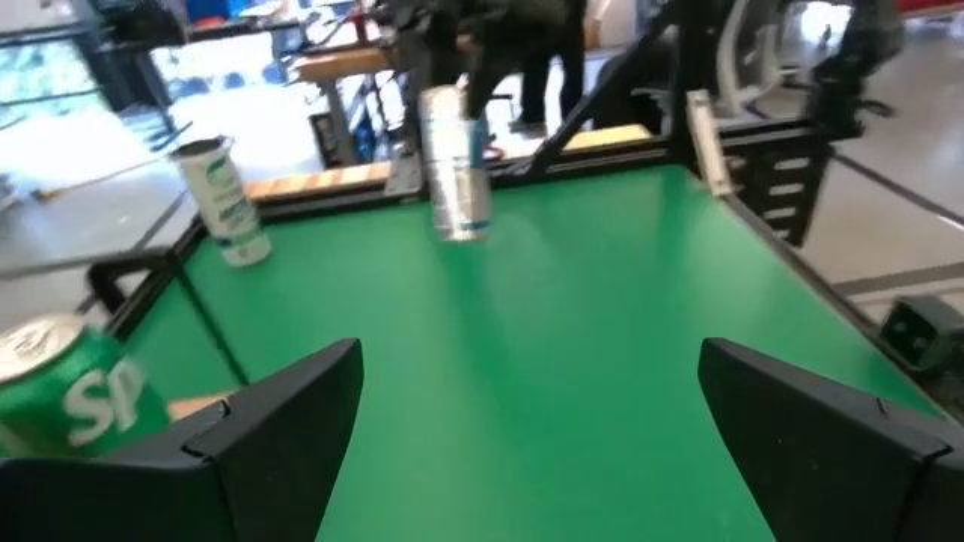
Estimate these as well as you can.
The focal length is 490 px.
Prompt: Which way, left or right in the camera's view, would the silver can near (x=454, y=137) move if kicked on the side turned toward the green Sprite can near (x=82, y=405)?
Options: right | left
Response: right

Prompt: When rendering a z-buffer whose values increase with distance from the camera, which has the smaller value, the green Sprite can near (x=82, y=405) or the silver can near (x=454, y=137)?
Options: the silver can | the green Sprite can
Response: the green Sprite can

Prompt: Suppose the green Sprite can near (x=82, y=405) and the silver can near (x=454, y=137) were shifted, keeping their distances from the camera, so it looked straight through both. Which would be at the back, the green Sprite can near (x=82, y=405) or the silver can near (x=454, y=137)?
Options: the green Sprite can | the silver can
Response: the silver can

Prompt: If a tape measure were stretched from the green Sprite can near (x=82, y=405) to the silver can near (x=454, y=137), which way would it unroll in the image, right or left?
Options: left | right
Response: right

